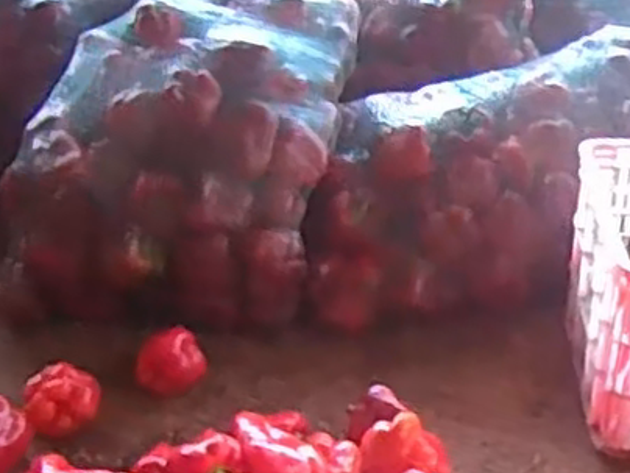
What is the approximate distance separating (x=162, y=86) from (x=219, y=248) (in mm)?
266

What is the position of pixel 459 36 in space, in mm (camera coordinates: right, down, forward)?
(265, -369, 1874)

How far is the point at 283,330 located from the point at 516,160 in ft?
1.490

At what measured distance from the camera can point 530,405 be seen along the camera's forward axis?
141.1 centimetres

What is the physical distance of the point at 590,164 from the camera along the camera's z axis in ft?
4.751

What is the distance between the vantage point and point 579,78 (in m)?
1.733

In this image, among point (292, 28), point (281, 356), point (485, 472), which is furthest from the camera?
point (292, 28)

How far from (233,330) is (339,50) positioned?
1.747 feet

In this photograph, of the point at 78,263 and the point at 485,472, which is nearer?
the point at 485,472

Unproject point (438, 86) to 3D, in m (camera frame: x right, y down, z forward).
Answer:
(0.211, -0.257, 1.739)

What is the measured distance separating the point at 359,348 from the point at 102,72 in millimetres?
606

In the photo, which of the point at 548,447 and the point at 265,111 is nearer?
the point at 548,447

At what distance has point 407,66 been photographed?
6.222 ft

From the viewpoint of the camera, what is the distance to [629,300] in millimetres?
1213

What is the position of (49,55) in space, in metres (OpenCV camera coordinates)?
(-0.480, -0.327, 1.808)

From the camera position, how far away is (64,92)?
63.78 inches

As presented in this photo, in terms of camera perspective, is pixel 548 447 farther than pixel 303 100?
No

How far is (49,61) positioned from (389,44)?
24.87 inches

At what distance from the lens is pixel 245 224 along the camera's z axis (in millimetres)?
1514

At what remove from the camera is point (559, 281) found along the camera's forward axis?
4.974 feet

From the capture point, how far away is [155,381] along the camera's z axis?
1453 millimetres

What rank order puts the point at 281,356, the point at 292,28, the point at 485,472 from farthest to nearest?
the point at 292,28, the point at 281,356, the point at 485,472

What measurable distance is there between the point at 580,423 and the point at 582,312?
6.34 inches
